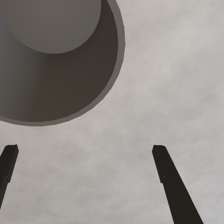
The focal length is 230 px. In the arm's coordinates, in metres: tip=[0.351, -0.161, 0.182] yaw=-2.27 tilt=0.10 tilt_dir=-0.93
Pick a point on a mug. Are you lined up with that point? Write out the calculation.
Mug: at (24, 33)
Going straight down, the gripper lands at: (83, 62)
Gap right in the image: about -0.049 m
Gap up in the image: about 0.028 m
Image right, in the arm's axes = (cos(yaw), sin(yaw)) = (cos(-2.27), sin(-2.27)) = (-0.644, -0.765)
Image up, in the arm's axes = (-sin(yaw), cos(yaw)) = (0.765, -0.644)
Move = gap right * image right + gap up * image up = -0.049 * (-0.644, -0.765) + 0.028 * (0.765, -0.644) = (0.053, 0.019) m
Goal = tip + move = (0.351, -0.161) + (0.053, 0.019) = (0.404, -0.142) m
Distance to move = sqrt(0.053^2 + 0.019^2) = 0.056 m
Lined up (within 0.02 m)? 0.056 >= 0.02, so no
